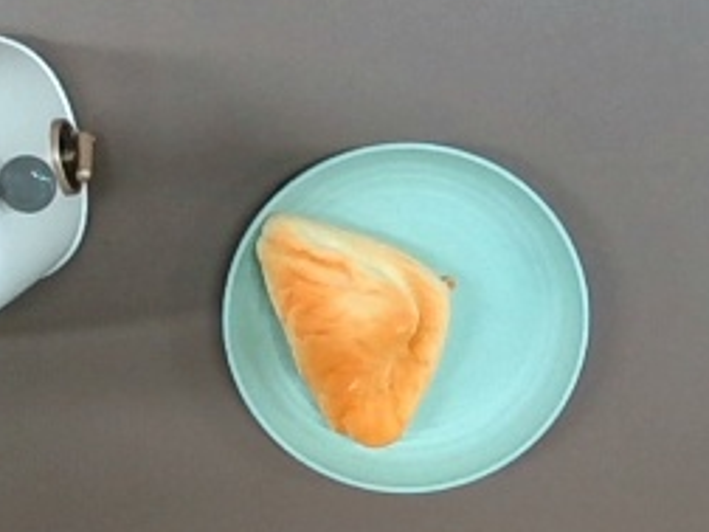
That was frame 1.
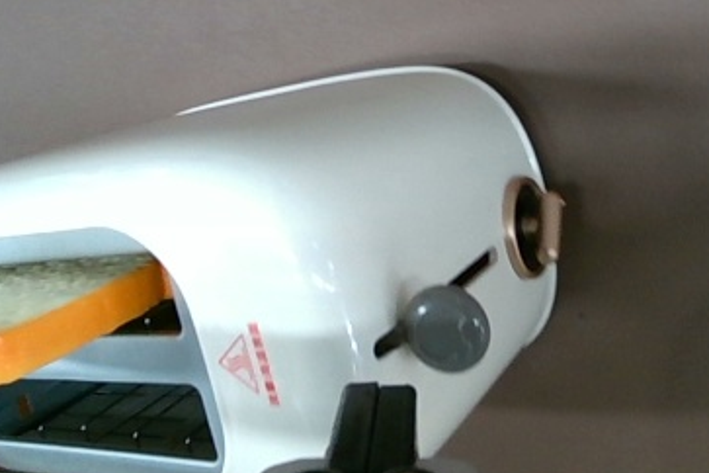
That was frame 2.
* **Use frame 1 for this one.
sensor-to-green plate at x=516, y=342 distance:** 60 centimeters
